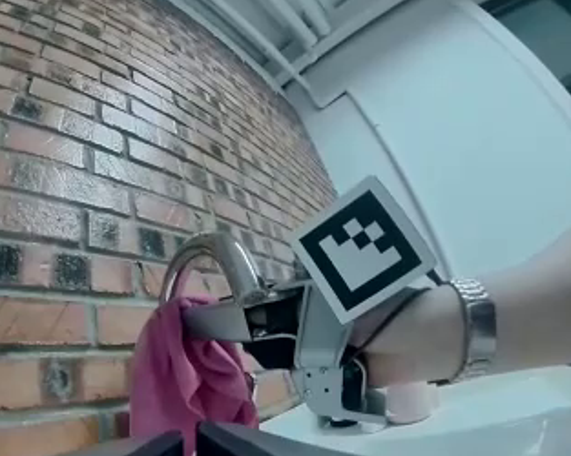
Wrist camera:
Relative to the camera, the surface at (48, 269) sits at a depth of 22 centimetres.
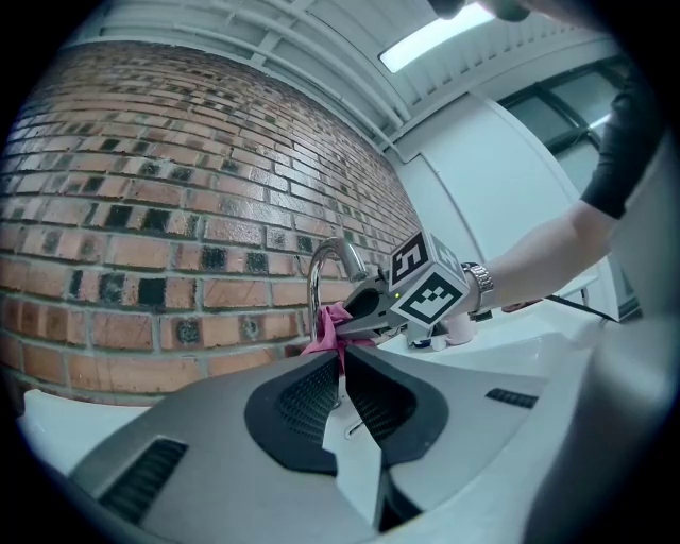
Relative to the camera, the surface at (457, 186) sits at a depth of 119 centimetres.
